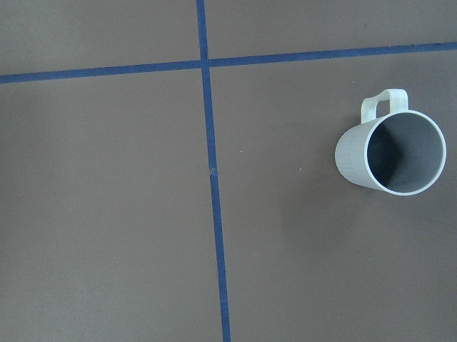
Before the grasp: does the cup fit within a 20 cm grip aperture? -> Yep.
